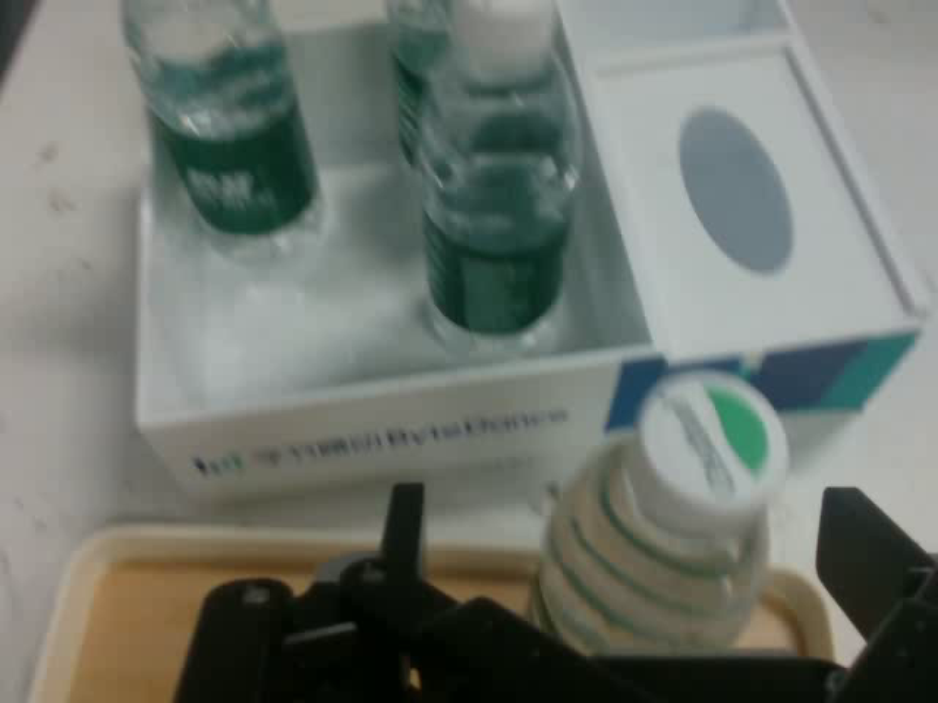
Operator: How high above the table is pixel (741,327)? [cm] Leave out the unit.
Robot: 7.1
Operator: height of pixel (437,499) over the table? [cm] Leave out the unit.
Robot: 0.0
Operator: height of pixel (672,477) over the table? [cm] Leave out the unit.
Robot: 18.9
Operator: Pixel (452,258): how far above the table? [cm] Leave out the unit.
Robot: 8.7
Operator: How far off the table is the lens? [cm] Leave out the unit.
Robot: 36.6
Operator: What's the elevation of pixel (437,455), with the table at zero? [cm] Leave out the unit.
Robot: 1.7
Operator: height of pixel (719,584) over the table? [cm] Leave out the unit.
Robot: 15.5
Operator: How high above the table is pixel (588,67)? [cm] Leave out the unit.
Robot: 7.7
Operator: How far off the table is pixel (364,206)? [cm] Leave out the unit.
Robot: 0.0
